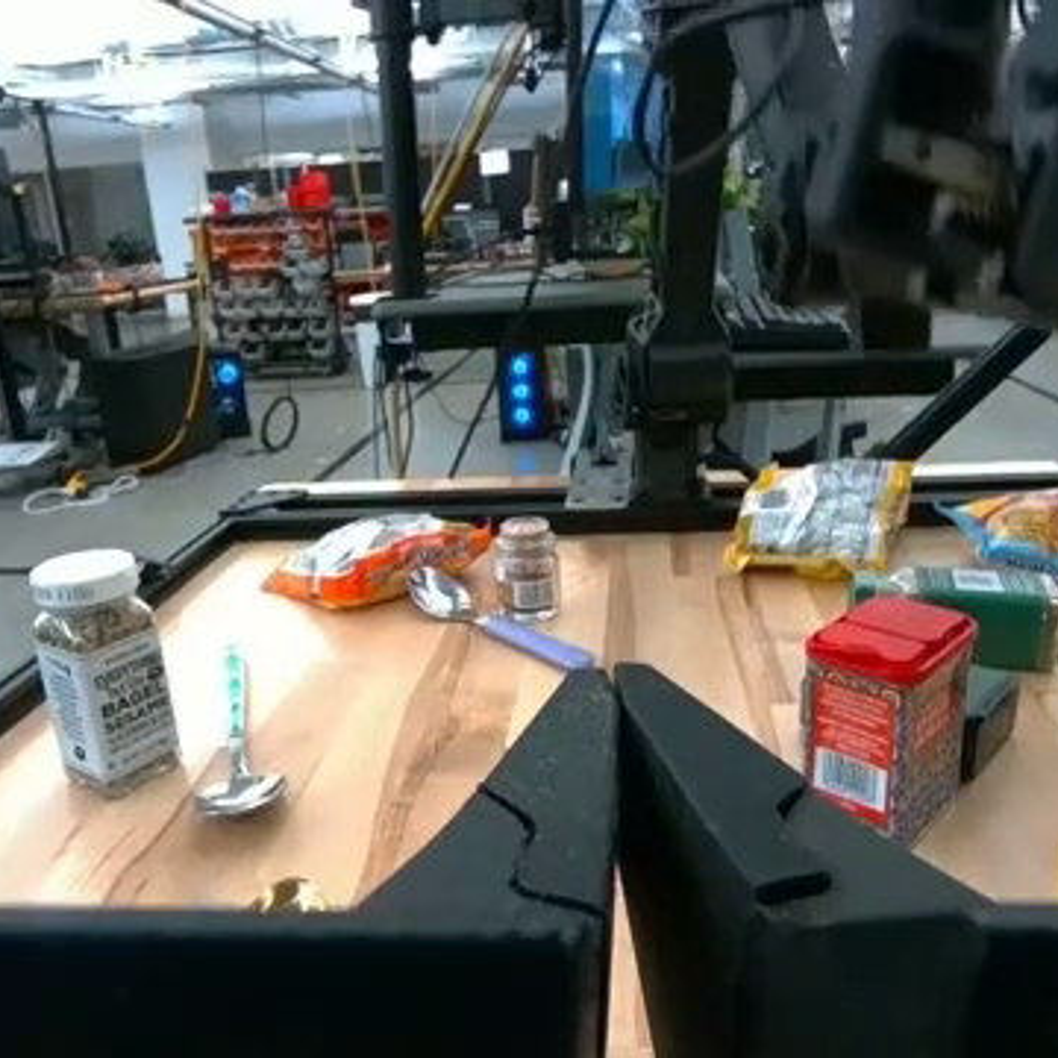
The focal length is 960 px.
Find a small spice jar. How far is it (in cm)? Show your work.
Position in the image: (95, 630)
Edges: (79, 554), (127, 791)
Size in the image = √((127 − 79)² + (791 − 554)²) = 242 px
Real size ≈ 11.4 cm
Depth = focal length × real size ÷ size in the image = 960 × 11.4 ÷ 242 = 45.2 cm
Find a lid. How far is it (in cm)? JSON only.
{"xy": [894, 636], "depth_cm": 37.0}
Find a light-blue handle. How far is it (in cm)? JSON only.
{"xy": [533, 648], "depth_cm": 56.2}
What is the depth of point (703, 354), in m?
0.698
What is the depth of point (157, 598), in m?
0.675
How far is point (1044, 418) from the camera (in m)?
3.796
